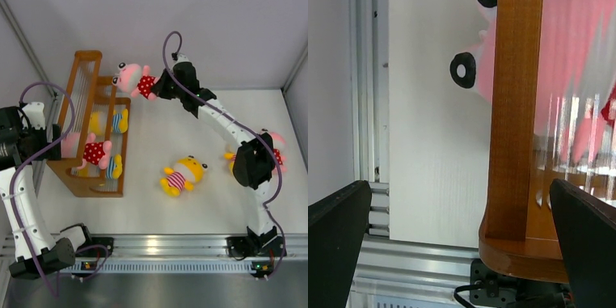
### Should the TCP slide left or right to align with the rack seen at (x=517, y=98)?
Should be right.

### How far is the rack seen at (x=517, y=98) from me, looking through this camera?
Roughly 14.5 cm from the viewpoint.

